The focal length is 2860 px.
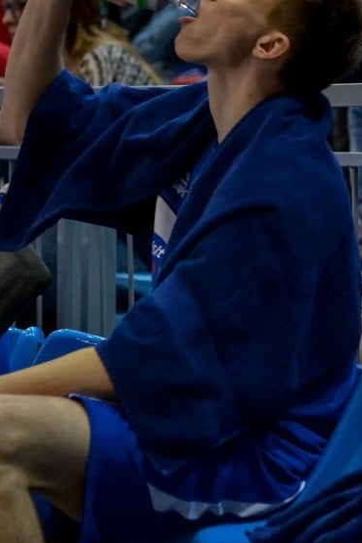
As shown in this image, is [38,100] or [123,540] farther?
[38,100]

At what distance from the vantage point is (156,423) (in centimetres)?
407

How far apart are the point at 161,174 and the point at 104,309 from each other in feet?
4.28

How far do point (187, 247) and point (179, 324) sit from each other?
0.21 meters

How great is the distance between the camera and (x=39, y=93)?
4.97 m

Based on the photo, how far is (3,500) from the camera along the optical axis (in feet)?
12.7

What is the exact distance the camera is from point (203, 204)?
448 cm

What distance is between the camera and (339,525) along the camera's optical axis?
3.97 m

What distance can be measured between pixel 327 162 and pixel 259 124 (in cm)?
13

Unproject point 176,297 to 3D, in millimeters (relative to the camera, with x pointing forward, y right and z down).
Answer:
(4135, -6, 38)

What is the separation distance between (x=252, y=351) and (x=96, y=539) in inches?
13.8

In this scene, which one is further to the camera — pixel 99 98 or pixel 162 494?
pixel 99 98

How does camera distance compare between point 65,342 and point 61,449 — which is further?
point 65,342

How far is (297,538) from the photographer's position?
13.2ft

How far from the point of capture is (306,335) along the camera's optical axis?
13.8 feet

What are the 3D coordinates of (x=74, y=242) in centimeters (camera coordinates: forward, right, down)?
(607, -22, -6)

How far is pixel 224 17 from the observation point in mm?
4523

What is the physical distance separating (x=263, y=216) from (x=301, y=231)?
0.20 feet

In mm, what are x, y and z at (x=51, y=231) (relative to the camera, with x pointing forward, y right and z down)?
(6350, -288, -89)

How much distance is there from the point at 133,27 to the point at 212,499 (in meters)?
7.45

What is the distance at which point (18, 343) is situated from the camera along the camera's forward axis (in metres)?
5.41
